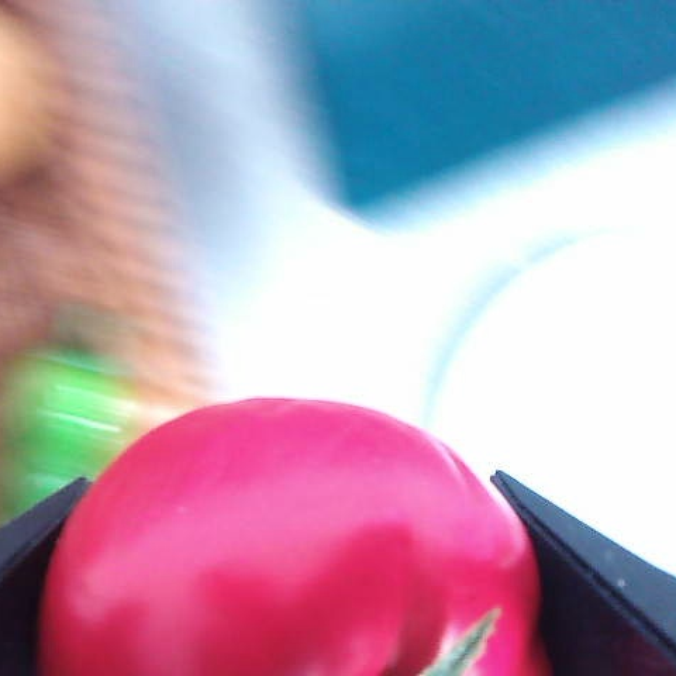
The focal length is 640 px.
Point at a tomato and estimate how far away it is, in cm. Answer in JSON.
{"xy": [271, 535], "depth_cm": 7.7}
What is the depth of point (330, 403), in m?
0.10
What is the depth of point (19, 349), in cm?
24.4
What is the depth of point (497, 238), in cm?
29.2
